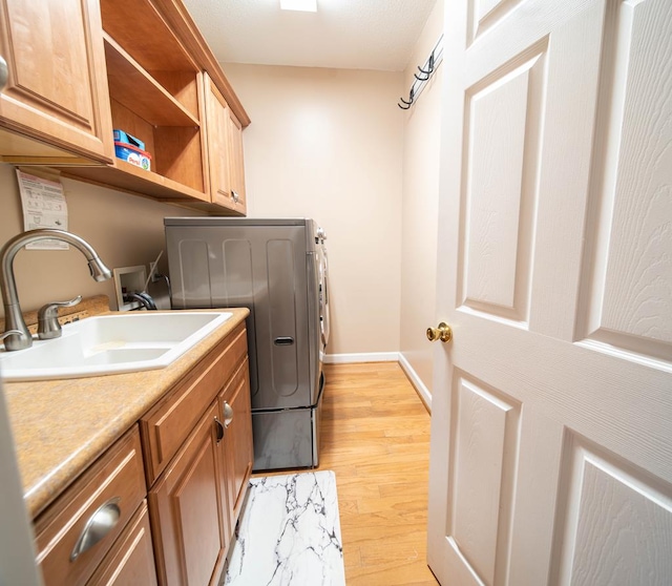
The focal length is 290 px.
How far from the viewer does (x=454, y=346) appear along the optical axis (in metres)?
0.89

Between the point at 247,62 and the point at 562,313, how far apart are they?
2.95 meters

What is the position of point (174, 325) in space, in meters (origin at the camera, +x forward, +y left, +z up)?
(1.19, 0.66, -0.13)

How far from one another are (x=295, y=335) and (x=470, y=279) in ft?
3.03

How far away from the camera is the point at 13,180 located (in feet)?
3.08

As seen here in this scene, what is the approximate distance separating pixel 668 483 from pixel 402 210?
2541 mm

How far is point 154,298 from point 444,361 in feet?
5.71

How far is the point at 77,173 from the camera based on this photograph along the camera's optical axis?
1.12 meters

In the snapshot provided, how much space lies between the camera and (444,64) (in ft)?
2.85

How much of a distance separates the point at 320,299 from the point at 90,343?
1029 mm

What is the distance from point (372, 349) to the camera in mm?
2943

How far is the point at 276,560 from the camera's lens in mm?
1135

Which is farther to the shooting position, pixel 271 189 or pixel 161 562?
pixel 271 189

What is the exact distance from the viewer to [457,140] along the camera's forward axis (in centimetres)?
83

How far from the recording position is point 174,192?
1.54 metres

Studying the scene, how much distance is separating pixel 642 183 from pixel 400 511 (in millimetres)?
1480

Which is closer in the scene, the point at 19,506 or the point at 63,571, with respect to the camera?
the point at 19,506

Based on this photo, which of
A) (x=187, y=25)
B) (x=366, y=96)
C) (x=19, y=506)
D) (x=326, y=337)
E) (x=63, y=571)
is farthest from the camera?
(x=366, y=96)

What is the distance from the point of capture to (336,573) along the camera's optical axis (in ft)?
3.56

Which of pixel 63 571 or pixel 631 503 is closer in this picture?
pixel 63 571

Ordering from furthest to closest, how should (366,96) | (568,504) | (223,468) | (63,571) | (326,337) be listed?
(366,96)
(326,337)
(223,468)
(568,504)
(63,571)

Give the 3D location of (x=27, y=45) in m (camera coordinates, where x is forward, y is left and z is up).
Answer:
(0.66, 0.70, 0.56)

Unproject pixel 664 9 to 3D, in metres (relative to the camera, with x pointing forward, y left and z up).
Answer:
(0.42, -0.47, 0.41)
